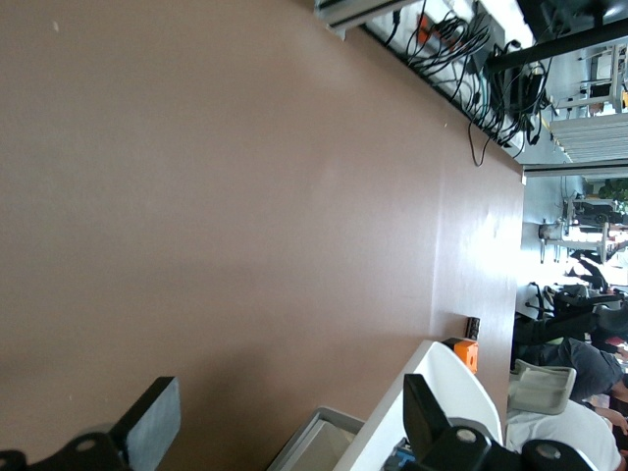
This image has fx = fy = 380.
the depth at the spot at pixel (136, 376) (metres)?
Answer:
0.372 m
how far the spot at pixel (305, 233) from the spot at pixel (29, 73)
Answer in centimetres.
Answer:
34.9 cm
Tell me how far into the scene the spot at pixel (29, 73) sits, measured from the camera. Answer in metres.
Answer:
0.295 m
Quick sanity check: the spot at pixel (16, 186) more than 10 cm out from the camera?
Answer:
yes
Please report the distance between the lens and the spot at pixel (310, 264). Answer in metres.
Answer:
0.559 m
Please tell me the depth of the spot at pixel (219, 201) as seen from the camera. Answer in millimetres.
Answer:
434 mm
